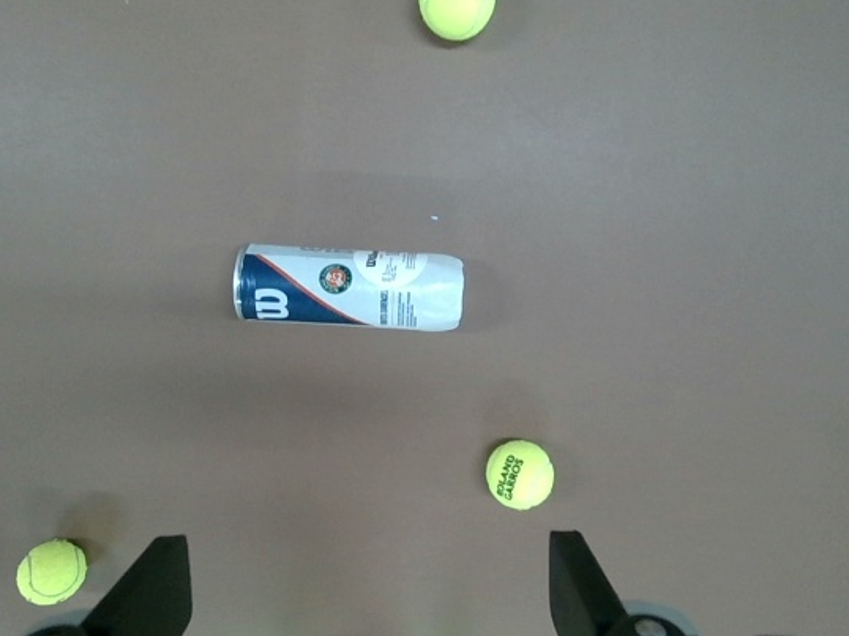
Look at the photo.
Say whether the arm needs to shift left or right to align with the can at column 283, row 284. Left.
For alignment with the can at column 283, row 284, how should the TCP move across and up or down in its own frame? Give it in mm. Left by 103 mm, up by 45 mm.
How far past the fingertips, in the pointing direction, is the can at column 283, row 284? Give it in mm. 408 mm.
